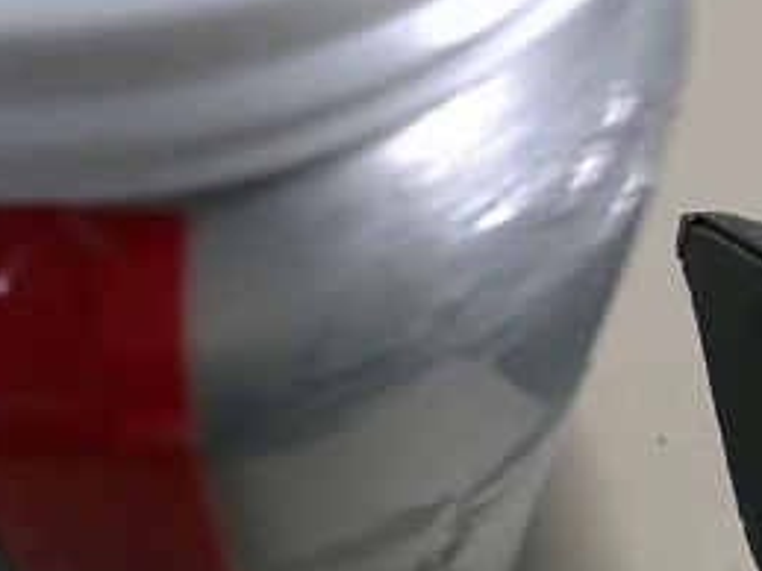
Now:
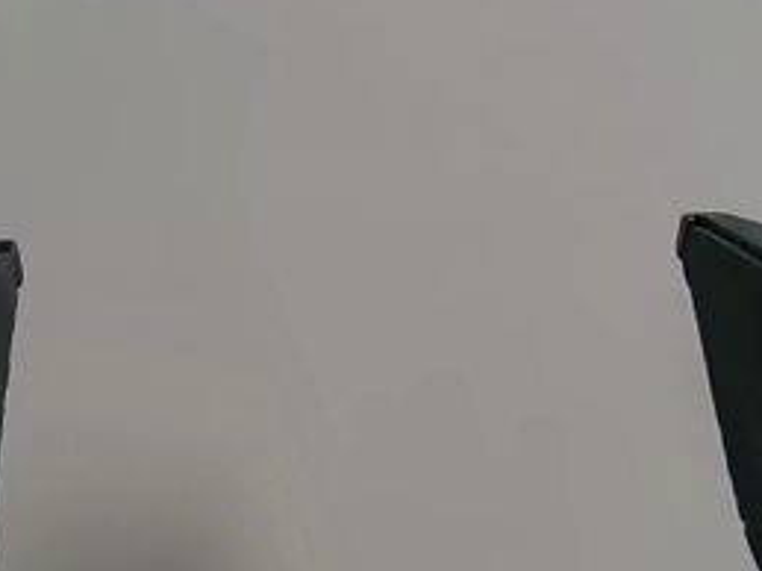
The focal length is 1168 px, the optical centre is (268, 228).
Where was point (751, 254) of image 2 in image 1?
on the gripper
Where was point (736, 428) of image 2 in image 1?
on the gripper
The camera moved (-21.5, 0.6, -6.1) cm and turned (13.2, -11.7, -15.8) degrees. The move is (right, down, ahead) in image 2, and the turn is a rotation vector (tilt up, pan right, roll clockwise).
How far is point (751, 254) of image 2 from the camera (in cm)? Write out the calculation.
Match in image 1: it moves with the camera, so can't triangulate
Estimated depth: about 11.0 cm
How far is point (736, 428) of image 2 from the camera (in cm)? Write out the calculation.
Match in image 1: it moves with the camera, so can't triangulate
Estimated depth: about 11.1 cm
